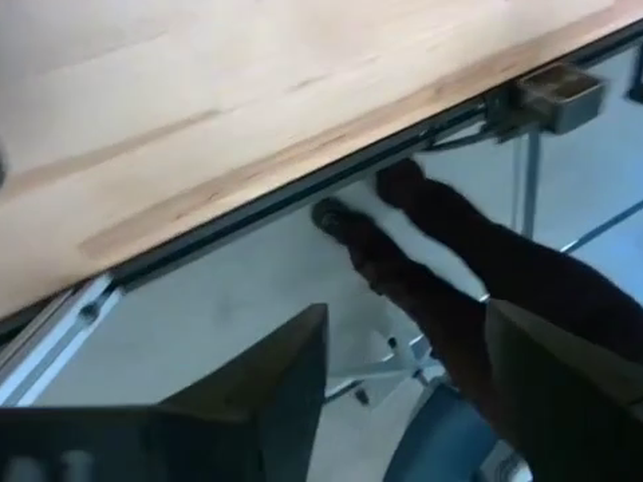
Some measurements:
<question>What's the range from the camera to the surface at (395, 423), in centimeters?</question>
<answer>165.6 centimeters.</answer>
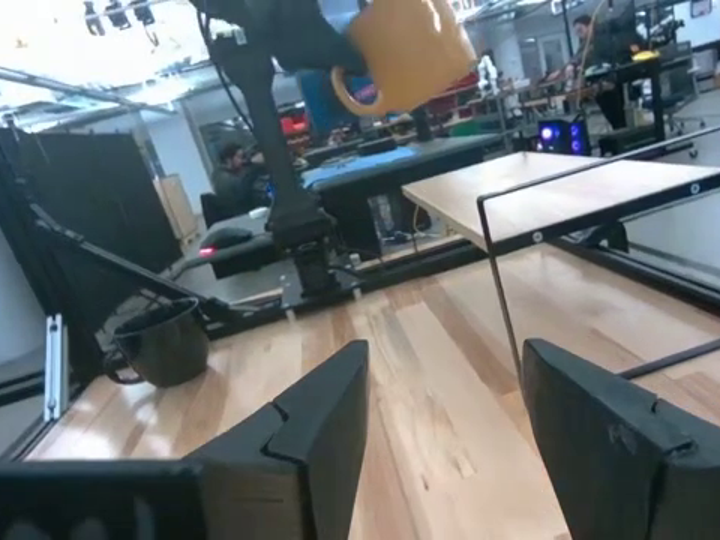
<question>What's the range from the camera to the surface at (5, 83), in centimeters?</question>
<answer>405.4 centimeters.</answer>
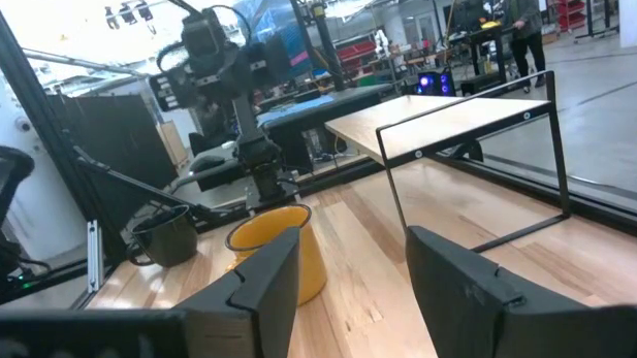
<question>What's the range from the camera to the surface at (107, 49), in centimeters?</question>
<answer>402.7 centimeters.</answer>
